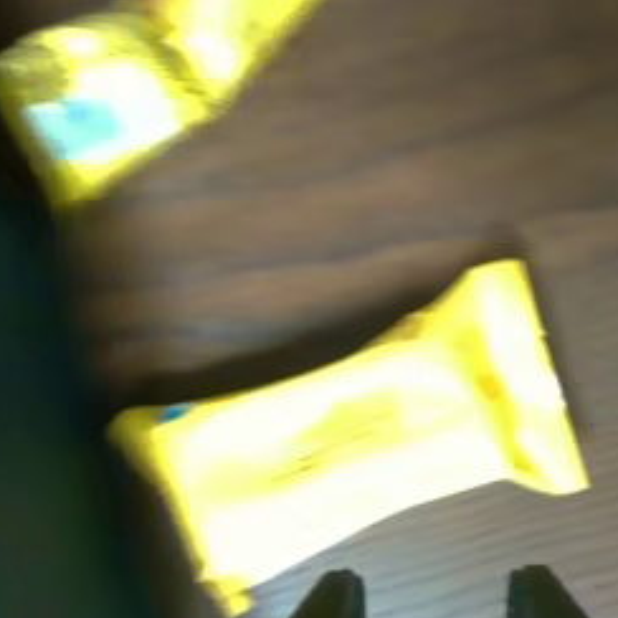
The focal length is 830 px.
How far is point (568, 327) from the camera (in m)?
0.242
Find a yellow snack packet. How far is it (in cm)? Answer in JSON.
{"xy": [284, 462], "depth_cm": 21.6}
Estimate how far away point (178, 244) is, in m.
0.246
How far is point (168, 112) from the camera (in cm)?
22.3
